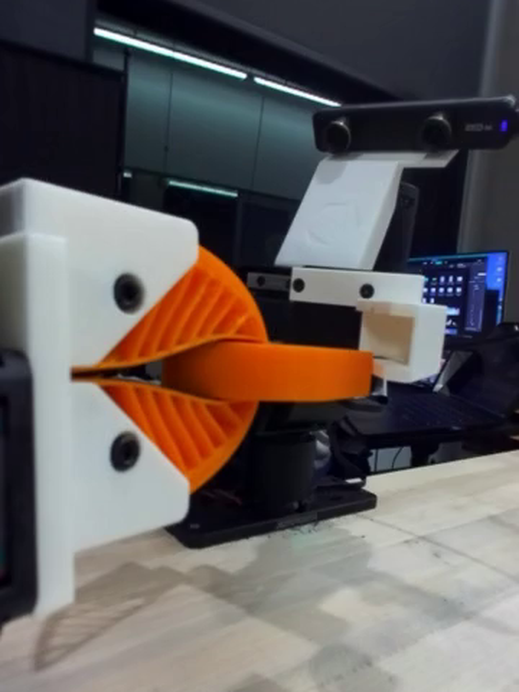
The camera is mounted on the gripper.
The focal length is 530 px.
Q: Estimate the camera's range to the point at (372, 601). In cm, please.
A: 32.5
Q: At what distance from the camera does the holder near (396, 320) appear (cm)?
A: 22.9
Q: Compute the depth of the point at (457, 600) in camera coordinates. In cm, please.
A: 33.2
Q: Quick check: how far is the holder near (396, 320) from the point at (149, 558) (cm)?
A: 24.4
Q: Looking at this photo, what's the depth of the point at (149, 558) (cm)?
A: 35.9
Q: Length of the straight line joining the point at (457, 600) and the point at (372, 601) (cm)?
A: 5.7
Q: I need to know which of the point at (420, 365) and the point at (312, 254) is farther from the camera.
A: point at (312, 254)
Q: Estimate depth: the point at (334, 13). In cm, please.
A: 293.4
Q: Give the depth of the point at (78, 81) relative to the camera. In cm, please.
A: 151.2
